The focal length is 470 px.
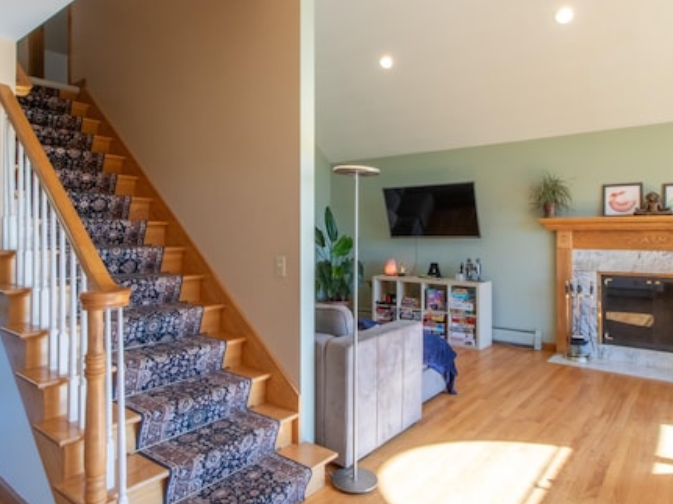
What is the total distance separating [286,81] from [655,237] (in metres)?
4.25

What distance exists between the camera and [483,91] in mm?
5111

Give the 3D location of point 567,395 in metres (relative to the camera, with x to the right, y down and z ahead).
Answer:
(1.96, 1.21, 4.20)

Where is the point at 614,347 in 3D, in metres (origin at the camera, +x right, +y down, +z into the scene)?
(2.97, 1.00, 5.27)

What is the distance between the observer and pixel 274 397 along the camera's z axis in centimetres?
292

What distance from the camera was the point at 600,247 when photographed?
5.22 m

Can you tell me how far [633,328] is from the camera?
519 centimetres

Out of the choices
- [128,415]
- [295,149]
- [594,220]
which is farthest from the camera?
[594,220]

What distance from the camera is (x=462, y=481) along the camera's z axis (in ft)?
9.11

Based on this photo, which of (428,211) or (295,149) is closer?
(295,149)

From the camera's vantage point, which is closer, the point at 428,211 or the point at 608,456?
the point at 608,456

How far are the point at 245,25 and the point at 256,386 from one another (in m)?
2.30

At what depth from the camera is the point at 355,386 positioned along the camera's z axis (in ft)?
8.93

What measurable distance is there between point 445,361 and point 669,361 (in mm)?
2591

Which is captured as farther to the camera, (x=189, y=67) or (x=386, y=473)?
(x=189, y=67)

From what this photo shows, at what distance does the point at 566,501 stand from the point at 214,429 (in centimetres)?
188

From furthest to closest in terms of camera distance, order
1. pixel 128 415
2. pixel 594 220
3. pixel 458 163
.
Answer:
pixel 458 163 > pixel 594 220 > pixel 128 415

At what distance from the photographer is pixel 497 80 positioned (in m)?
4.92

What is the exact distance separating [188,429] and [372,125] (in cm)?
461

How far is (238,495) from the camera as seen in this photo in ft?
7.47

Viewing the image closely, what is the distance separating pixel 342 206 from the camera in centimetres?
736

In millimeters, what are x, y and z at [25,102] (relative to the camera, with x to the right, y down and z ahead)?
(-2896, -1398, 4155)

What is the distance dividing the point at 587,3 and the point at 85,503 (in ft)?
15.8
